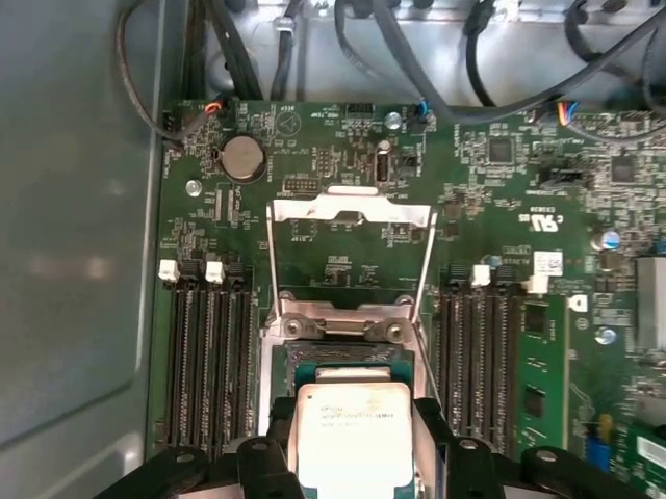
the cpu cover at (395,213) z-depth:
14.9 cm.
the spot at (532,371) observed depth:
17.3 cm.
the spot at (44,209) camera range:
12.4 cm.
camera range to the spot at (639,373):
18.8 cm.
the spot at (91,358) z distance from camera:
15.1 cm.
